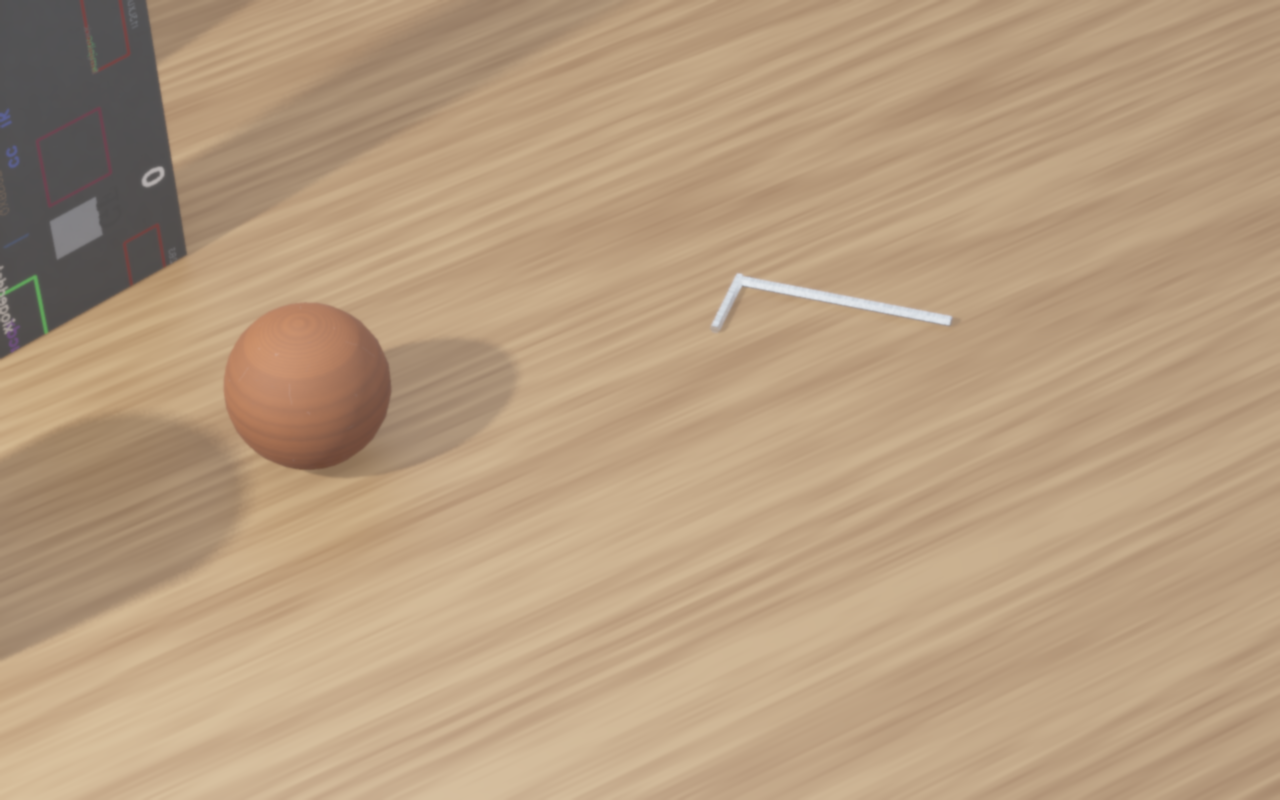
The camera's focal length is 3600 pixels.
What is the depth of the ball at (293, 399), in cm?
120.7
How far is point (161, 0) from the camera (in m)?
1.437
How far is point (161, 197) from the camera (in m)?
1.294
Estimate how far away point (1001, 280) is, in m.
1.292
